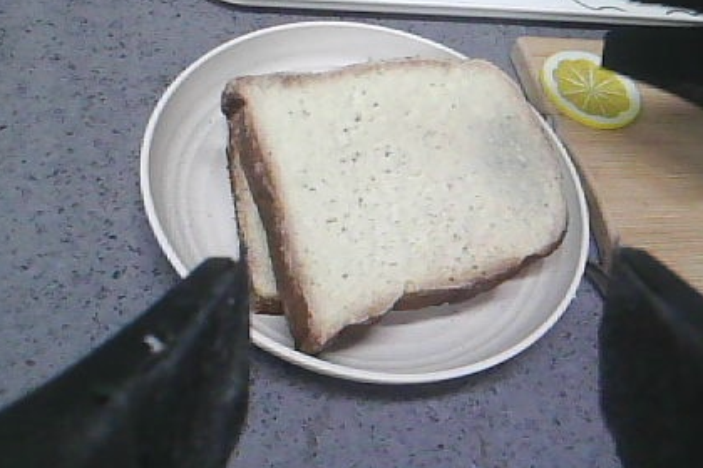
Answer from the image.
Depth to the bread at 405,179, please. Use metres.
0.333
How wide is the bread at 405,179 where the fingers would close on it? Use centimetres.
10.6
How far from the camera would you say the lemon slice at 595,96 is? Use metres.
0.449
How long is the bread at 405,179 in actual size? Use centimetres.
14.9
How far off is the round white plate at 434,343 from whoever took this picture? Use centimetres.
32.7
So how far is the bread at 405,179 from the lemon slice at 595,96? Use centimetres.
15.8
